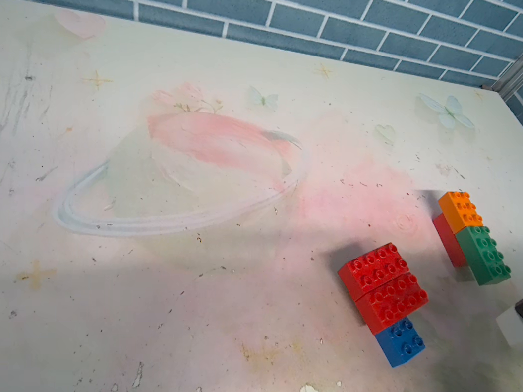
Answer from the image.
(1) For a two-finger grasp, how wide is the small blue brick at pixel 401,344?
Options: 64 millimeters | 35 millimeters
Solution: 35 millimeters
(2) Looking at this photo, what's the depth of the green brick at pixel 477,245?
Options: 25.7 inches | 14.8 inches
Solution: 14.8 inches
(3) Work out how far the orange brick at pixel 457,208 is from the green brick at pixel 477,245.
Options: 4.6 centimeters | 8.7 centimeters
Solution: 4.6 centimeters
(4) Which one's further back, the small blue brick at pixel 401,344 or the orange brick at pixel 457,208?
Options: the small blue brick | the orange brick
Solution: the orange brick
